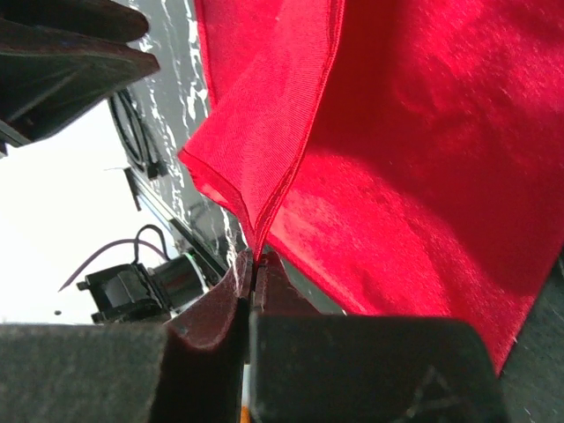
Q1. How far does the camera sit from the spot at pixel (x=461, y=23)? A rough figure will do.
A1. 12 cm

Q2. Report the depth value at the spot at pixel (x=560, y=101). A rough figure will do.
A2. 10 cm

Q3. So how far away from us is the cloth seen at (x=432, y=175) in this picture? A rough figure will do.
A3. 15 cm

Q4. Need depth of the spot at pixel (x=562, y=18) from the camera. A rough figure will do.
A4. 10 cm

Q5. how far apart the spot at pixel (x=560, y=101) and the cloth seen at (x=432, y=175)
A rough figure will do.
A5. 5 cm

